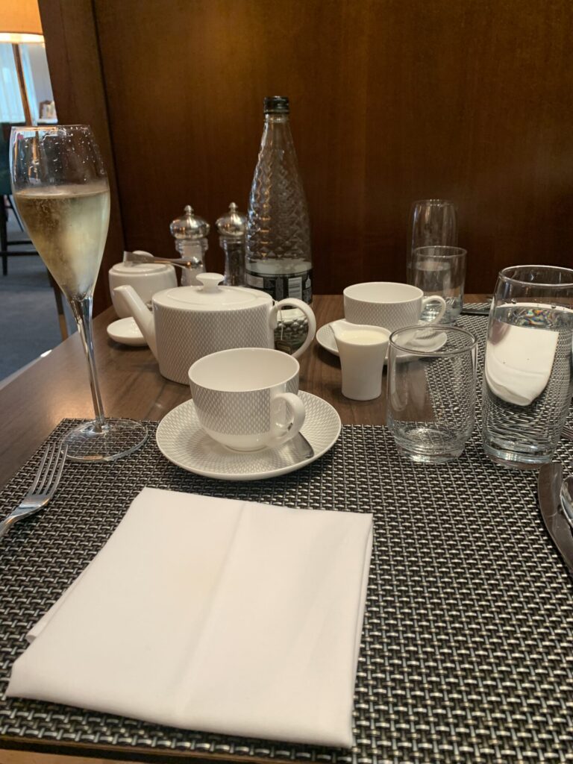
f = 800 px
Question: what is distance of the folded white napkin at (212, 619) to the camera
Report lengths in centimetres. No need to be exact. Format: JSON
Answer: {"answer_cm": 45}

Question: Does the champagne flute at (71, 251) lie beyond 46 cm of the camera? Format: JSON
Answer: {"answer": true}

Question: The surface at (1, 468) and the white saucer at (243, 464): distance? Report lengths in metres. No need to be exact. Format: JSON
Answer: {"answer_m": 0.19}

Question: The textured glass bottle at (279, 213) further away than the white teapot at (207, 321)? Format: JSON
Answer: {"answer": true}

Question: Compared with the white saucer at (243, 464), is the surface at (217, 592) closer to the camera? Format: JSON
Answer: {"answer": true}

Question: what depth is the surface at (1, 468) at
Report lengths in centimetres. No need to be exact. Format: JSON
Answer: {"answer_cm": 61}

